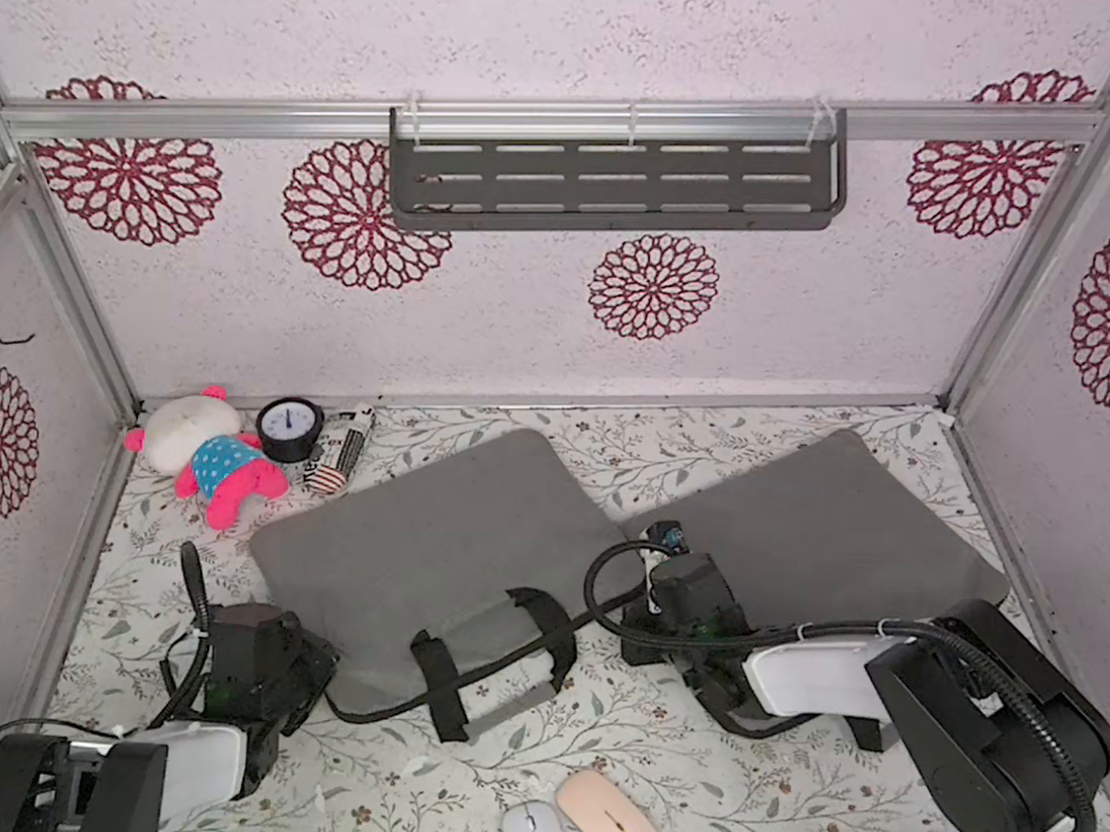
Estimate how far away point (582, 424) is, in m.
1.218
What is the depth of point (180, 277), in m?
1.116
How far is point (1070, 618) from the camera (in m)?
1.061
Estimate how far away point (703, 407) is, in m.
1.244
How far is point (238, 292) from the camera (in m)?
1.136
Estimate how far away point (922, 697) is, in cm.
51.7
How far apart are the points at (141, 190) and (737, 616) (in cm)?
82.1
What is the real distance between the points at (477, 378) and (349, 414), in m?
0.198
